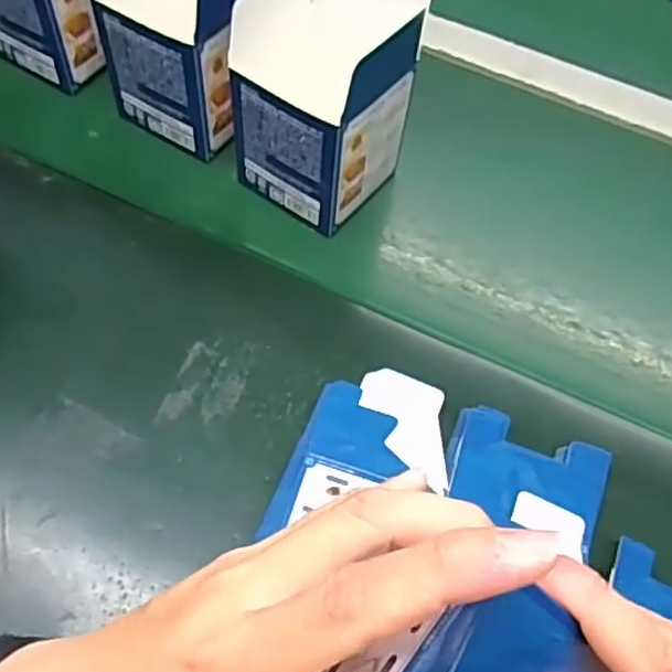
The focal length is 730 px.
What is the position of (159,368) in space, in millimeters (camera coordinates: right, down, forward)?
(-106, 21, 434)

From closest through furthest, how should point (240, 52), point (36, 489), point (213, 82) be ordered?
point (36, 489) → point (240, 52) → point (213, 82)

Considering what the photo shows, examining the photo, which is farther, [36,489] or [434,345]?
[434,345]

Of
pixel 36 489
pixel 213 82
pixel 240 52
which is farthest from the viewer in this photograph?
pixel 213 82

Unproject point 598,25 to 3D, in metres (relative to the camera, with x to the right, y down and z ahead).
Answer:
(0.225, -0.262, 0.663)

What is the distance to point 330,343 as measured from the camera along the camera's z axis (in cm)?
44.8

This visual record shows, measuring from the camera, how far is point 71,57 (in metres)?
0.529

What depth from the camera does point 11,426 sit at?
41.1cm

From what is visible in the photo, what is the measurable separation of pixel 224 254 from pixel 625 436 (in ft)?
0.895

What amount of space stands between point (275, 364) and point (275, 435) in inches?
1.84

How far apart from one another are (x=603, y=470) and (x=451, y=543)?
0.284 meters

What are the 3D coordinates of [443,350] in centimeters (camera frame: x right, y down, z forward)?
(6.4, 1.0, 44.4)

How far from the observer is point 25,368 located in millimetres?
432

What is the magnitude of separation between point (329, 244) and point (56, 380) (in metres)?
0.195

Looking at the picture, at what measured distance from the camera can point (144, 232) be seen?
486mm

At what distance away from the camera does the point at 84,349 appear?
44.1 centimetres

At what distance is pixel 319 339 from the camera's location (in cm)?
45.0

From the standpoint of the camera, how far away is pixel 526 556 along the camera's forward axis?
14.6cm

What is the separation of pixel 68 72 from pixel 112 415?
0.265 metres

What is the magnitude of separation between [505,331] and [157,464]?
23.3 centimetres

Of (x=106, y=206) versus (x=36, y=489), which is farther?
(x=106, y=206)

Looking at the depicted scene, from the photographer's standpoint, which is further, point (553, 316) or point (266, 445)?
point (553, 316)

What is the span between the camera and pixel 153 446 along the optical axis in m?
0.410
